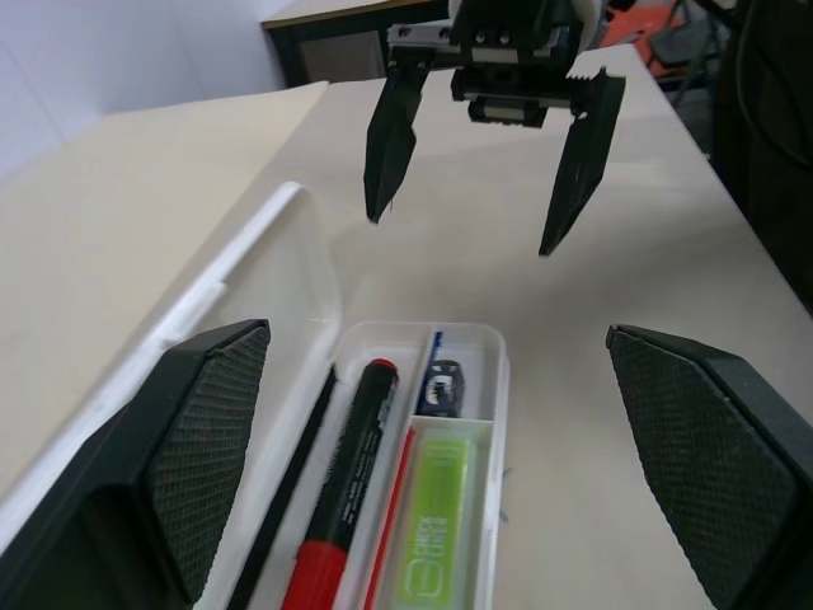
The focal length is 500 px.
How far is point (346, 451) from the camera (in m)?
0.215
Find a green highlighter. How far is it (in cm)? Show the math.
Location: (433, 566)
Opposite edges: (406, 517), (470, 526)
Apparent size = √((470 − 406)² + (526 − 517)²) = 65 px
Physical size ≈ 2.5 cm
Depth = focal length × physical size / apparent size = 500 × 2.5 / 65 = 19.2 cm
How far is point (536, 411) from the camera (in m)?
0.234
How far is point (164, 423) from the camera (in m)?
0.062
